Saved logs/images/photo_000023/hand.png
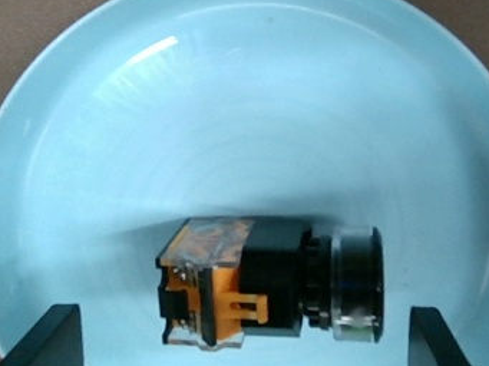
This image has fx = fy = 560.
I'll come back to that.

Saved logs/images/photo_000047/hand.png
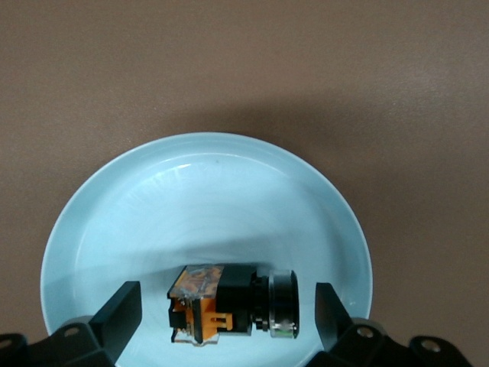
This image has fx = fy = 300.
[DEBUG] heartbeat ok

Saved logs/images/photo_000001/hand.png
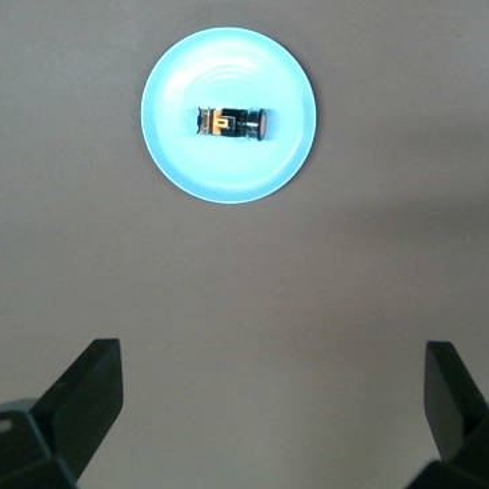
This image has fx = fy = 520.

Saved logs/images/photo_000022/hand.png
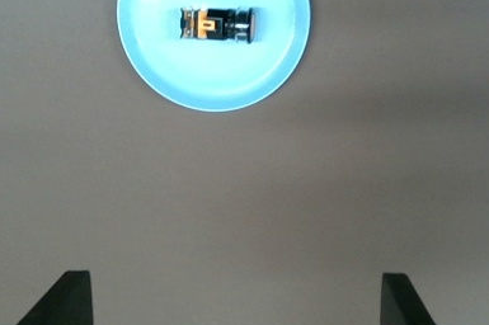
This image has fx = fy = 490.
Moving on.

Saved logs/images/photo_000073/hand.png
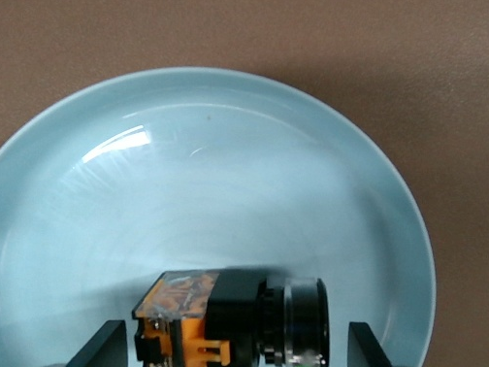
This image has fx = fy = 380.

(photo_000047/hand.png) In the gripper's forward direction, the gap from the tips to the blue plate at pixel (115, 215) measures 0.7 cm.
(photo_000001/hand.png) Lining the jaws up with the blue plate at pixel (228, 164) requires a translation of 7.4 cm to the left and 3.8 cm up.
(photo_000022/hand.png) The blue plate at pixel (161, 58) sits 36.3 cm from the gripper's fingertips.
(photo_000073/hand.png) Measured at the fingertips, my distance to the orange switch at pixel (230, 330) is 4.3 cm.
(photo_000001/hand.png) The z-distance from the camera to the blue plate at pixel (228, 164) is 56.6 cm.
